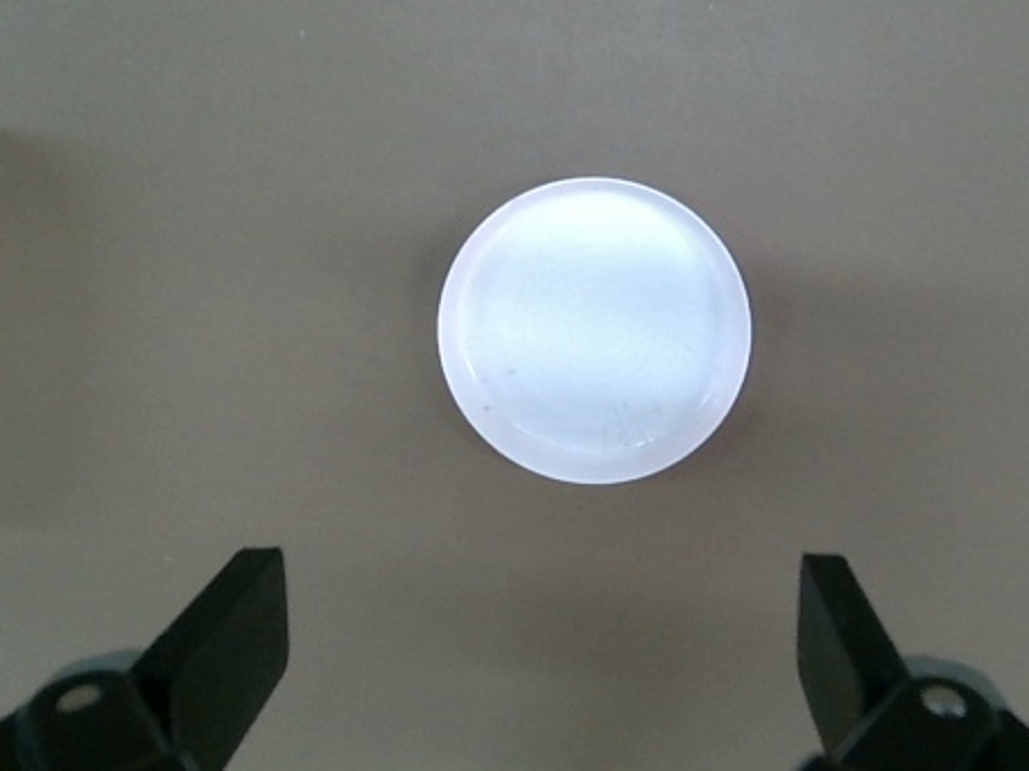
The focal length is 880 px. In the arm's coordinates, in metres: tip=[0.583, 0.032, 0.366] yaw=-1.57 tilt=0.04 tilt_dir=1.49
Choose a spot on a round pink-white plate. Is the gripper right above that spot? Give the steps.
Round pink-white plate: pixel (595, 328)
Going straight down, the gripper lands at: (612, 288)
Gap right in the picture ≈ -0.010 m
Gap up in the picture ≈ -0.025 m
Picture right, in the arm's axes = (cos(yaw), sin(yaw)) = (cos(-1.57), sin(-1.57)) = (0.001, -1.000)
Picture up, in the arm's axes = (-sin(yaw), cos(yaw)) = (1.000, 0.001)
Move = gap right × picture right + gap up × picture up = -0.010 × (0.001, -1.000) + (-0.025) × (1.000, 0.001) = (-0.025, 0.010) m
Goal = tip + move = (0.583, 0.032) + (-0.025, 0.010) = (0.558, 0.042) m
Length of the move = √((-0.025)² + 0.010²) = 0.027 m
Lined up (within 0.02 m)? 0.027 ≥ 0.02, so no
